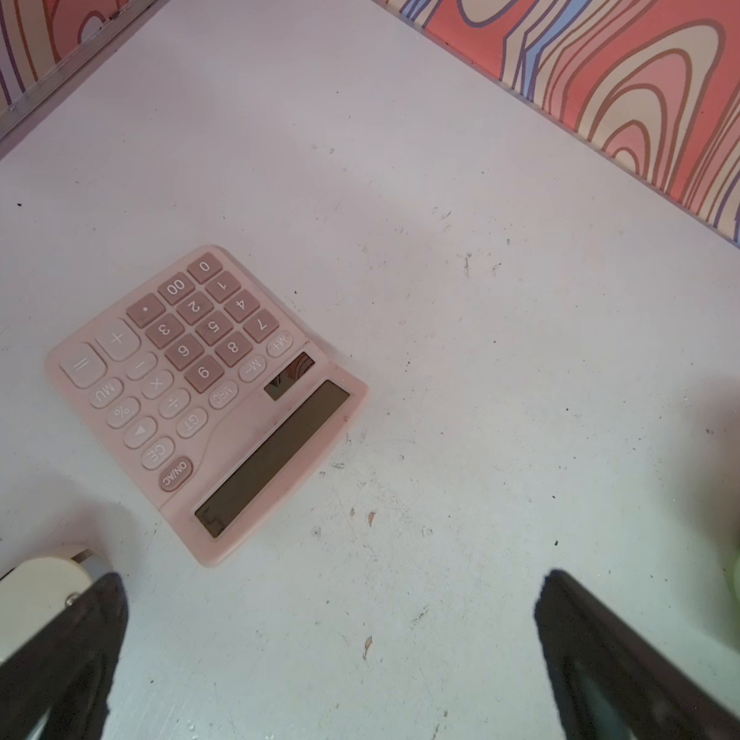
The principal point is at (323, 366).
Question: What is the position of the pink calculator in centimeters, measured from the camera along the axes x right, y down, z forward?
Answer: [-6.9, 1.2, 22.8]

